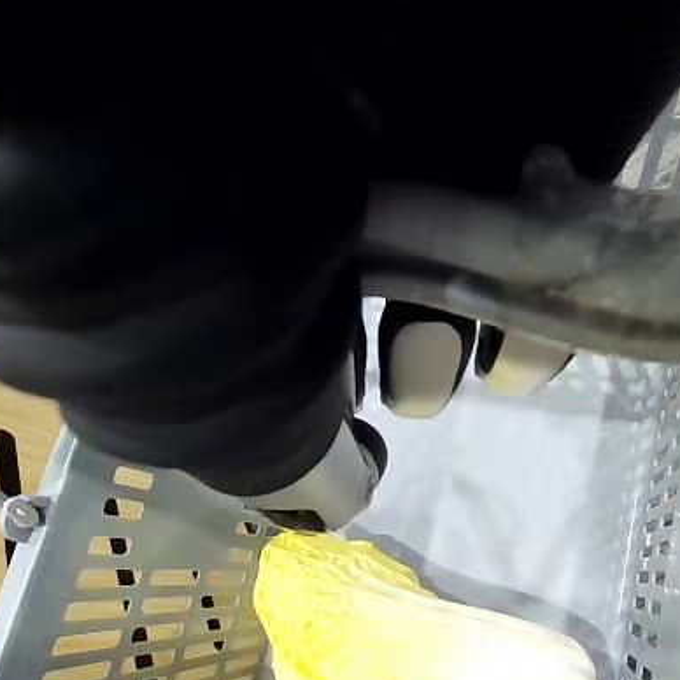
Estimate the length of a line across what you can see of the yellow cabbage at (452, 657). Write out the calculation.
Physical size ≈ 18.7 cm
Edge pixels: (270, 647), (593, 666)
Size in pixels = sqrt((593 - 270)^2 + (666 - 647)^2) = 324 px
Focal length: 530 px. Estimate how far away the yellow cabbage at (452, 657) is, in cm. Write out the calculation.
Distance from the camera = focal length * physical size / size in pixels = 530 * 18.7 / 324 = 30.6 cm
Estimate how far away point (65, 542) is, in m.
0.24
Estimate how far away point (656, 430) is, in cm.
31.9
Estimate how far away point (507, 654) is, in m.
0.30
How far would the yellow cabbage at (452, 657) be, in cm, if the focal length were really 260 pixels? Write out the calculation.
Distance from the camera = focal length * physical size / size in pixels = 260 * 18.7 / 324 = 15.0 cm
